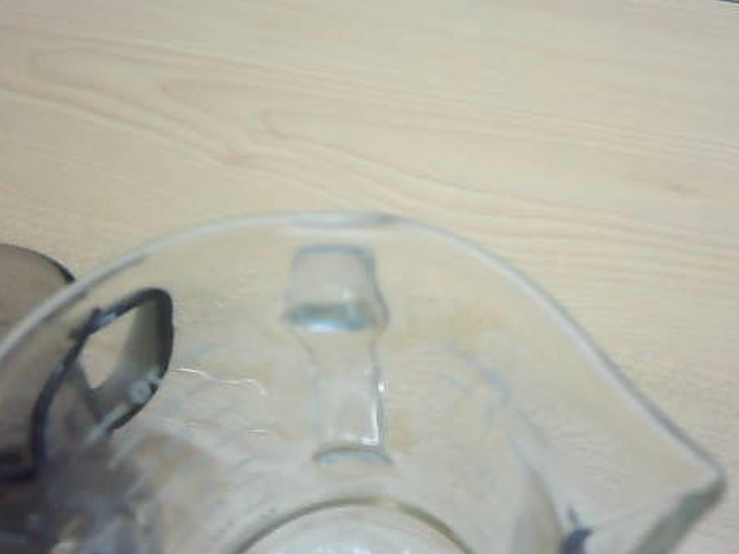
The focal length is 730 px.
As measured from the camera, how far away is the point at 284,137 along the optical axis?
0.949ft

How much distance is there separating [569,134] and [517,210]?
58 mm

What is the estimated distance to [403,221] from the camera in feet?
0.82

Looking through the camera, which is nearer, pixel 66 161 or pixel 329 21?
pixel 66 161

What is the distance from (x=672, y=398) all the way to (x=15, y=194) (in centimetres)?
22.2

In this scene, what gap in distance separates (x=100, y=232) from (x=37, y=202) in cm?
2.9

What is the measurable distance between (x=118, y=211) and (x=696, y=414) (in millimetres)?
192

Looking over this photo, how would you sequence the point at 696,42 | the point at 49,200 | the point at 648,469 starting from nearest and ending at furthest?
1. the point at 648,469
2. the point at 49,200
3. the point at 696,42

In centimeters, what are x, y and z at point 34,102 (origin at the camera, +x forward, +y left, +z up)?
(30.4, 13.5, 7.1)

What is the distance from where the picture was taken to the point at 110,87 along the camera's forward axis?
31.4cm

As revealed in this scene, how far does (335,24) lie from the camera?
36.4 centimetres

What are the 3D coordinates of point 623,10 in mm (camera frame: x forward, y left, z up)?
(384, -138, 144)

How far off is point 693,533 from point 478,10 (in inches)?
11.54

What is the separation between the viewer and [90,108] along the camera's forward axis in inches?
11.88

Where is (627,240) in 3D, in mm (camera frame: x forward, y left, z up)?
(245, -88, 12)

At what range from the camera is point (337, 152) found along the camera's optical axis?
282 millimetres

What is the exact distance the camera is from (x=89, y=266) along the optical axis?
233mm

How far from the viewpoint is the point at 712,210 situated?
259 mm

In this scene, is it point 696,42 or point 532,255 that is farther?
point 696,42

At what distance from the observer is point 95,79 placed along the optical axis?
0.32 meters

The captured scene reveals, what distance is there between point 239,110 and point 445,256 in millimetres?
121

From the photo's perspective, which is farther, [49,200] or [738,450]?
[49,200]

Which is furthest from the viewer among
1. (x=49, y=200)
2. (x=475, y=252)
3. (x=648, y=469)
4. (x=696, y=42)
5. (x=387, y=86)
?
(x=696, y=42)
